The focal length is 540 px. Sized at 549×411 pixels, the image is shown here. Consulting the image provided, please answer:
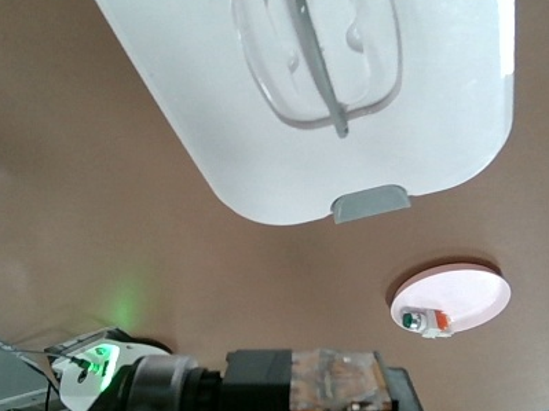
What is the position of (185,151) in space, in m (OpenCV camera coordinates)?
(-0.098, -0.059, 0.596)

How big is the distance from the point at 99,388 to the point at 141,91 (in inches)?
22.49

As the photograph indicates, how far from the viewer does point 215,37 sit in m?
0.330

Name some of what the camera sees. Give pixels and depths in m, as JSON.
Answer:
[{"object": "switch", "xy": [436, 322], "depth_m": 0.842}]

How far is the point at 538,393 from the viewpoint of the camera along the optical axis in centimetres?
111.8

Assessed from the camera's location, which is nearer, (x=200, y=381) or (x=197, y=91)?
(x=200, y=381)

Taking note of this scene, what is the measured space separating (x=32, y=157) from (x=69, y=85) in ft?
0.375

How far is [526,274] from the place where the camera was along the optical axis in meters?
0.781

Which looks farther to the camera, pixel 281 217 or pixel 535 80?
pixel 535 80

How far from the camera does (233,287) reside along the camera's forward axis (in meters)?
0.794

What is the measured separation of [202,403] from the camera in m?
0.127

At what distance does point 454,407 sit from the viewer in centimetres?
116.8

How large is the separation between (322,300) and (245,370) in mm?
703

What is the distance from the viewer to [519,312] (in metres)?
0.863

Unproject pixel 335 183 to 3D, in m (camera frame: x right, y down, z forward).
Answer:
(0.048, -0.017, 0.422)

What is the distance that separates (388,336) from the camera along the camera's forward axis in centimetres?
91.0

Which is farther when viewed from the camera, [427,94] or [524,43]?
[524,43]

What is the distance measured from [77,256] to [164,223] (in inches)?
5.69
